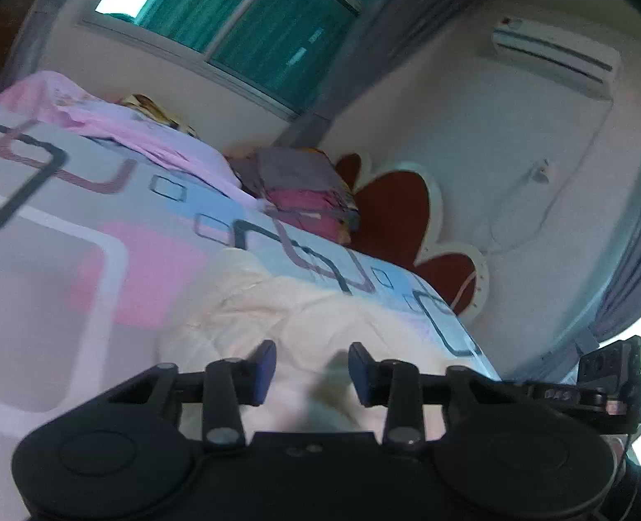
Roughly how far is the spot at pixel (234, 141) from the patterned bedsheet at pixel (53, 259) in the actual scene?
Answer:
~171.2cm.
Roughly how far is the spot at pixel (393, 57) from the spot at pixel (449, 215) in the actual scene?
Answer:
~116.2cm.
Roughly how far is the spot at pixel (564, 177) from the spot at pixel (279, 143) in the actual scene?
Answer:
~161.7cm.
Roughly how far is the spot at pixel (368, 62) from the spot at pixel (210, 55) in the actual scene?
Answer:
~95.7cm.
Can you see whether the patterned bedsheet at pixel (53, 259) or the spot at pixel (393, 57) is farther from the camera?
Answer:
The spot at pixel (393, 57).
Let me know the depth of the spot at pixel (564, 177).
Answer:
~100.1cm.
